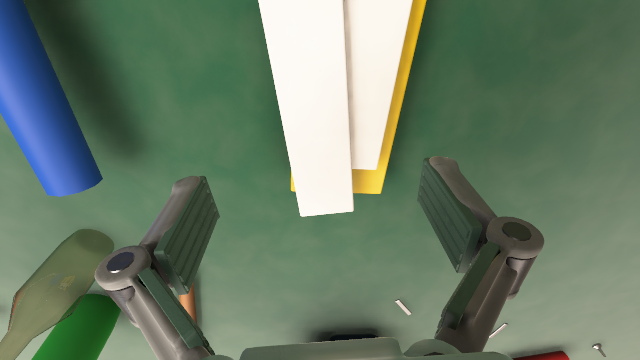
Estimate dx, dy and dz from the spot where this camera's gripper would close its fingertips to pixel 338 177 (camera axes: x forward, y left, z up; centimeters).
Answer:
(10.9, -1.7, 0.5)

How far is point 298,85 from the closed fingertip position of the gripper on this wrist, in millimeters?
93

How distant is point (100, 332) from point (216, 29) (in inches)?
16.53

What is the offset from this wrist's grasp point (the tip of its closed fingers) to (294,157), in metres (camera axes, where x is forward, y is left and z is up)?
(0.096, 0.019, 0.021)

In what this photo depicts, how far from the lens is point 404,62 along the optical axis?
21.8 cm

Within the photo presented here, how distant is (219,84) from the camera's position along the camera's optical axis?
0.256m

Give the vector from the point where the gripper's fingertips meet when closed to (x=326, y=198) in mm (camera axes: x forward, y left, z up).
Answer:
(121, -8, -13)

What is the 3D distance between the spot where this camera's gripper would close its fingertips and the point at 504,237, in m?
0.076

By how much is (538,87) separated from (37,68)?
0.400 m

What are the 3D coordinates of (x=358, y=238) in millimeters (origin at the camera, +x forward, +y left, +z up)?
(376, -50, -75)

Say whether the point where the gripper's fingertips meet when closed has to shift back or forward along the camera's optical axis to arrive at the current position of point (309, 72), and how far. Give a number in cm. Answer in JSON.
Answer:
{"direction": "forward", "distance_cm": 5.8}

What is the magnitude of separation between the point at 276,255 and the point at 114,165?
0.212 m

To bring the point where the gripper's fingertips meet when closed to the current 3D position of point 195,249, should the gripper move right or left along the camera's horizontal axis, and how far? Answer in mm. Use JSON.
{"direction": "left", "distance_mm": 47}

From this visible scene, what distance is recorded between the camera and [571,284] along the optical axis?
455 millimetres

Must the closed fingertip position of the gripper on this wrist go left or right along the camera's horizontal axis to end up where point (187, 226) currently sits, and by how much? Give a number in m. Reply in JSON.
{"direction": "left", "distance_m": 0.048}

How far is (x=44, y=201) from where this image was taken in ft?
1.057

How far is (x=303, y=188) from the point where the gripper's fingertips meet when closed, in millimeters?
115

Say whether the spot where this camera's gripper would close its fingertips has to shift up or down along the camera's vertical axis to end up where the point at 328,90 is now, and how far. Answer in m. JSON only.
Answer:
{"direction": "up", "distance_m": 0.065}

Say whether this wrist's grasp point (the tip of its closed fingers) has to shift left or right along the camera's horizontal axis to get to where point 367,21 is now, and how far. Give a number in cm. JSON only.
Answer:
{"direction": "right", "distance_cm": 3.2}

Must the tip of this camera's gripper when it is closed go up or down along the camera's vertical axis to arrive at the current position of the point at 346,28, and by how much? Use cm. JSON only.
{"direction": "up", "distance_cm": 10.1}
